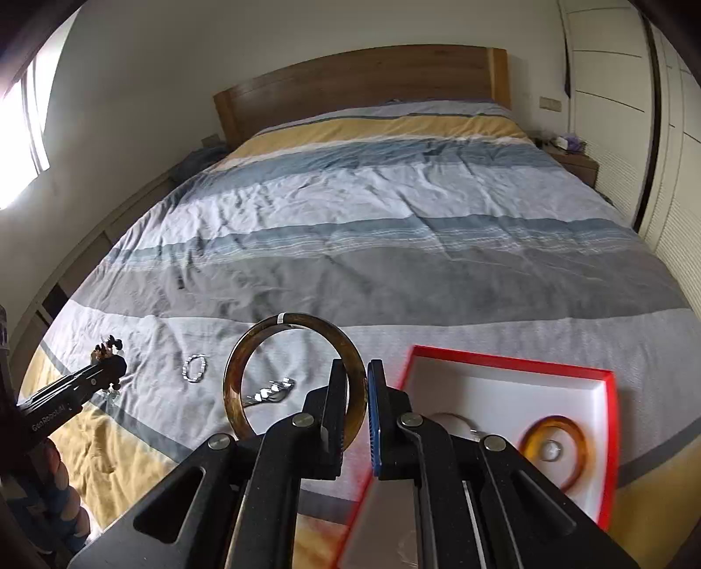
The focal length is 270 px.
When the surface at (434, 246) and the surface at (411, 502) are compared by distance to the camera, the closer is the surface at (411, 502).
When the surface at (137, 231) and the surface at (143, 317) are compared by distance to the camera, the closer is the surface at (143, 317).
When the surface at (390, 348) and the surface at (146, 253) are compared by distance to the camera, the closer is the surface at (390, 348).
